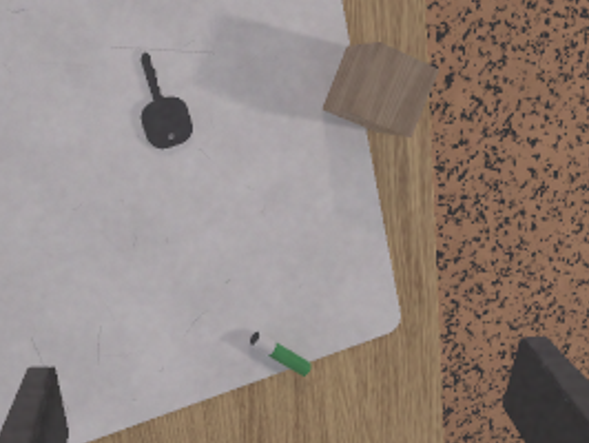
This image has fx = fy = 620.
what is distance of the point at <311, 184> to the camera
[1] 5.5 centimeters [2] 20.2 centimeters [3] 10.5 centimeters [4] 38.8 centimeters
[4] 38.8 centimeters
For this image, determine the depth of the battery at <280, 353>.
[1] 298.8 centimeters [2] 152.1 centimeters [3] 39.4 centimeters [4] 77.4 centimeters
[3] 39.4 centimeters
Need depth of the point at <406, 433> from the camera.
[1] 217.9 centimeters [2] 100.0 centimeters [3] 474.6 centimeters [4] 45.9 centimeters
[4] 45.9 centimeters
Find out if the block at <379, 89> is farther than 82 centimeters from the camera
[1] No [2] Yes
[1] No
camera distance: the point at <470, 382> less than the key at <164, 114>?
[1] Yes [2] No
[2] No
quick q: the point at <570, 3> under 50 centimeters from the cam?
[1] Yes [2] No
[2] No
